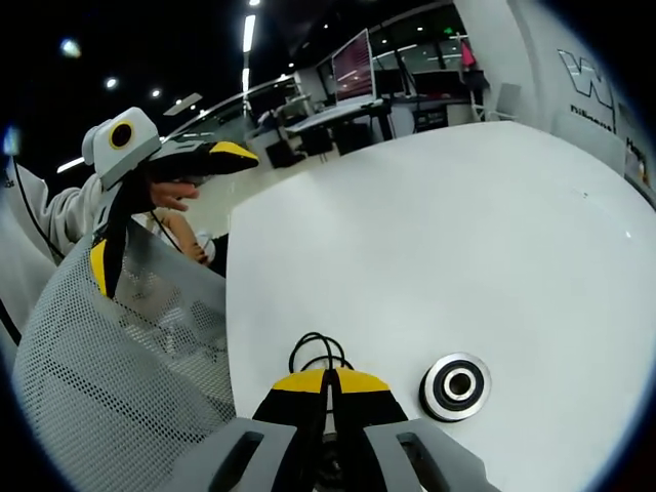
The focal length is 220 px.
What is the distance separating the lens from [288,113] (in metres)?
2.998

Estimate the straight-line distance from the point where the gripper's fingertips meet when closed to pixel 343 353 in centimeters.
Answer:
2.4

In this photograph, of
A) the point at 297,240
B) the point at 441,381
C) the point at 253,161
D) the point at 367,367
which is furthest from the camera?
the point at 297,240

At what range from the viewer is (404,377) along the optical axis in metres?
0.121

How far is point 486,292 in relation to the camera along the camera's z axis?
14.3cm

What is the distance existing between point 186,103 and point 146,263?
478.4 cm

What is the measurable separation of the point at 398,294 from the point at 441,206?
5.65 inches

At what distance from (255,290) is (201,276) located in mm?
94

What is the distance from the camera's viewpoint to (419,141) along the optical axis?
17.90 inches

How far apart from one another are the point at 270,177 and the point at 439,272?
341.5 centimetres

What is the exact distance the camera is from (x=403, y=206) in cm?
26.2

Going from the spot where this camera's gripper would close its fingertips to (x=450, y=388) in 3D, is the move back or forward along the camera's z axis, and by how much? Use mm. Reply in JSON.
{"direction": "back", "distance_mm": 35}

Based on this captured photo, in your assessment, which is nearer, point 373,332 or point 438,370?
point 438,370

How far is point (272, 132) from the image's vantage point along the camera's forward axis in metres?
3.099

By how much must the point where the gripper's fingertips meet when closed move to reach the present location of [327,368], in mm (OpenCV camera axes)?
(-6, 17, 17)

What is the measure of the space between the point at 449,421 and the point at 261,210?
40.6 cm

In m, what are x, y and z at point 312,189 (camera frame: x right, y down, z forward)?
(-0.034, -0.130, 0.387)

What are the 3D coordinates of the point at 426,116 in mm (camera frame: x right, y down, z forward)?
(887, -1320, 1534)

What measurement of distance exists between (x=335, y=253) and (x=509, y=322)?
18.2 cm

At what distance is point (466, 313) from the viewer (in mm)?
138

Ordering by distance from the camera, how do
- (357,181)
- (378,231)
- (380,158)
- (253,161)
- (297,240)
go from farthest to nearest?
1. (380,158)
2. (357,181)
3. (297,240)
4. (378,231)
5. (253,161)

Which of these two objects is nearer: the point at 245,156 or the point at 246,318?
the point at 245,156

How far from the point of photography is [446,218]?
0.727ft

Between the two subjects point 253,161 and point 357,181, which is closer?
point 253,161

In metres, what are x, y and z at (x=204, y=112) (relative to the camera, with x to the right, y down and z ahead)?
(-2.923, -3.412, 3.517)

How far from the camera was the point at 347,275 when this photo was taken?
0.204 metres

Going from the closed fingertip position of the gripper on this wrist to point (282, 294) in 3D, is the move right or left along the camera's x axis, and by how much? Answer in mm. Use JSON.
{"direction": "left", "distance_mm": 52}
